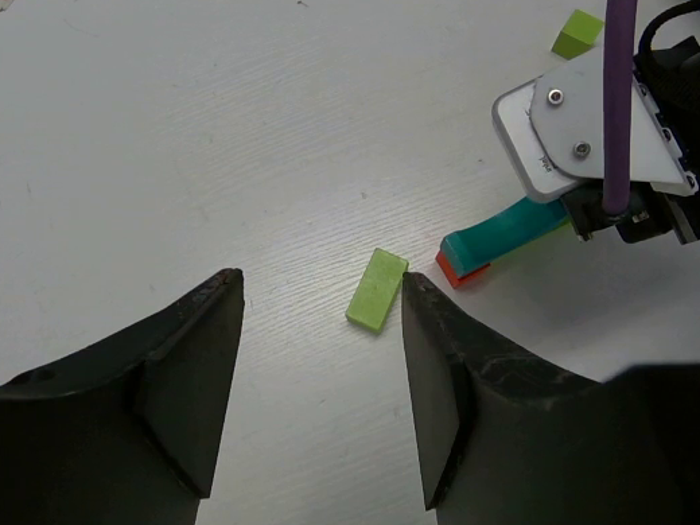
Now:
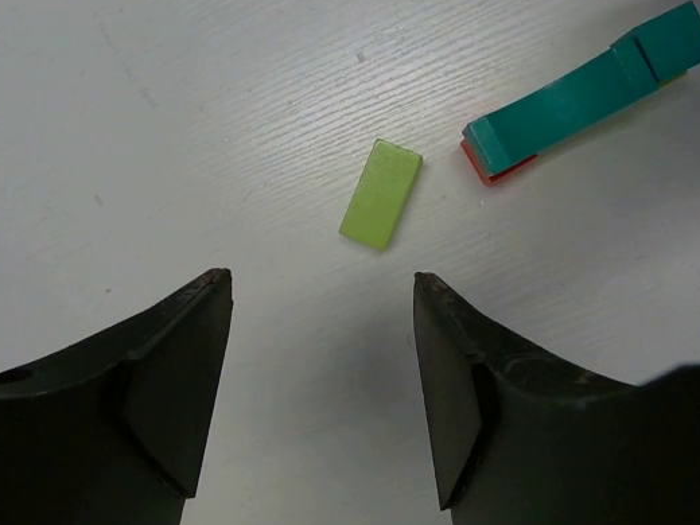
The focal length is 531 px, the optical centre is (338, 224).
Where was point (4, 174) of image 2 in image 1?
[76, 264]
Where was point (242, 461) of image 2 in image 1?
[247, 524]
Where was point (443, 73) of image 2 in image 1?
[423, 209]
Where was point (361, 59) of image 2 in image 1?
[364, 196]
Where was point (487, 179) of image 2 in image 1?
[456, 281]
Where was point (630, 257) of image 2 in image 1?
[564, 347]
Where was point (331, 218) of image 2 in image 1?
[337, 310]
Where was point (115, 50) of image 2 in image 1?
[182, 179]
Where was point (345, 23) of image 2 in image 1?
[354, 172]
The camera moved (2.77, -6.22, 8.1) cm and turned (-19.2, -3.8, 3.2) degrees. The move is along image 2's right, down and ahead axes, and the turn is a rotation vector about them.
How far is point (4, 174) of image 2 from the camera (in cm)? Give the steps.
In image 1: (76, 264)
Lens distortion: small
Corrected for the turn = (76, 264) rotated by (19.2, 3.8, -3.2) degrees = (110, 98)
Parallax in x = 110 - 4 = 106 px
Pixels from centre = 110 - 338 = -228 px
Depth = (focal length * move right - pixels from centre * move ahead) / parallax = (531 * 2.77 - (-228) * 8.1) / 106 = (1470.87 - (-1846.8)) / 106 = 3317.67 / 106 = 31.3 cm
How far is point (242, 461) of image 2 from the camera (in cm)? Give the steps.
In image 1: (247, 524)
Lens distortion: small
Corrected for the turn = (247, 524) rotated by (19.2, 3.8, -3.2) degrees = (302, 322)
Parallax in y = 322 - 461 = -139 px
Pixels from centre = 322 - 224 = 98 px
Depth = (focal length * move down - pixels from centre * move ahead) / parallax = (531 * (-6.22) - 98 * 8.1) / (-139) = (-3302.82 - 793.8) / (-139) = -4096.62 / (-139) = 29.5 cm
